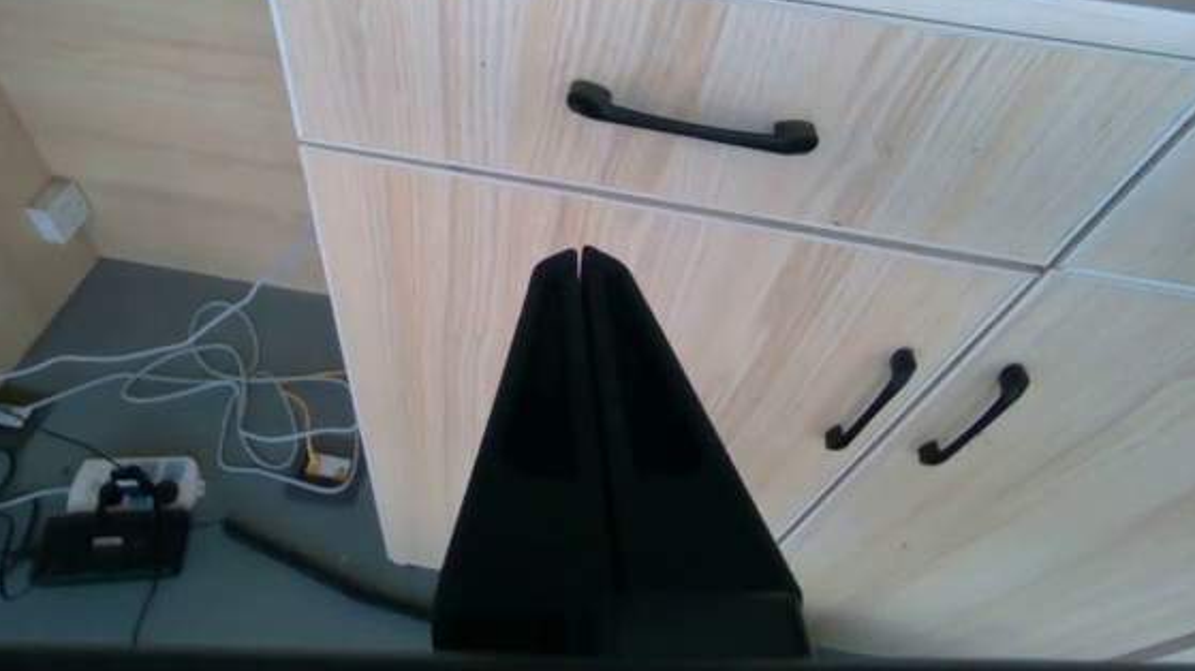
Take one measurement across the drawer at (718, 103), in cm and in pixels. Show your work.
Actual size ≈ 41.0 cm
Edge pixels: (283, 38), (1133, 166)
Size in pixels = √((1133 - 283)² + (166 - 38)²) = 860 px
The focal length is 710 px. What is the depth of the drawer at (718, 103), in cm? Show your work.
Depth = focal length × actual size / size in pixels = 710 × 41.0 / 860 = 33.8 cm
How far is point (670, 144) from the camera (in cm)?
36.6
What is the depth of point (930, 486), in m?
0.583
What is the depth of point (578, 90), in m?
0.344
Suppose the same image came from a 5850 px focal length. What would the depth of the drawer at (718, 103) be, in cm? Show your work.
Depth = focal length × actual size / size in pixels = 5850 × 41.0 / 860 = 278.9 cm
